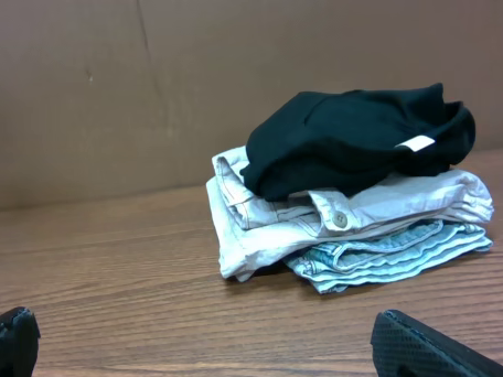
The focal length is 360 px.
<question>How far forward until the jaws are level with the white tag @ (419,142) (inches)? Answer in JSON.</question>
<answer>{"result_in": 9.6}</answer>
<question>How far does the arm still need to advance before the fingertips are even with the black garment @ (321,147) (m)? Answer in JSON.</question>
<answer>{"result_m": 0.248}</answer>
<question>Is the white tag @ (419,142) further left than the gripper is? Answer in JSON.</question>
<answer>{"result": false}</answer>
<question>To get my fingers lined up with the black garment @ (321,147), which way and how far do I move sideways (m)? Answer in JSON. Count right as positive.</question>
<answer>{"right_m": 0.106}</answer>
